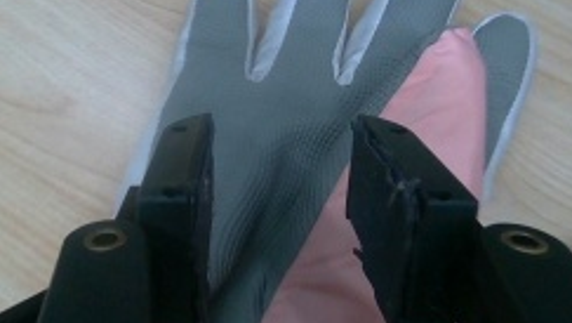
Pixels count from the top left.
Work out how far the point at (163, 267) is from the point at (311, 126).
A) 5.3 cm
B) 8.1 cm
B
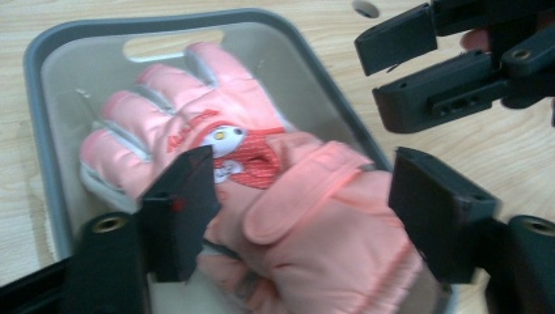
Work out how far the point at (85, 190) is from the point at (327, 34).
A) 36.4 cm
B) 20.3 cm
A
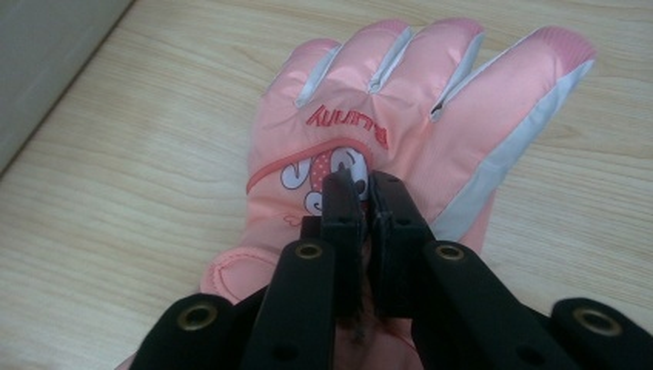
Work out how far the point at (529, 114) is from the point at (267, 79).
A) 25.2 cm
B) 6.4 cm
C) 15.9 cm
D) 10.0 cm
C
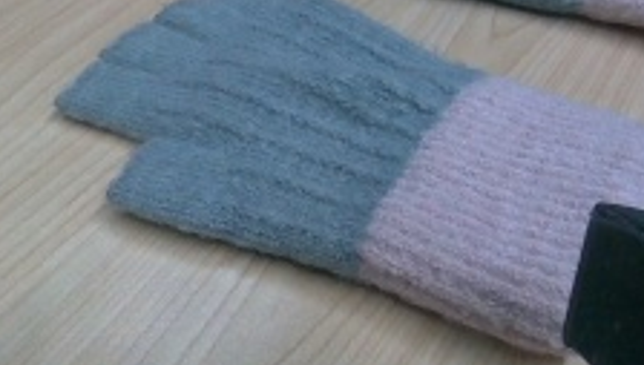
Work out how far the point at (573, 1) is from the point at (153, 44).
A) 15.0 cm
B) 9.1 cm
A
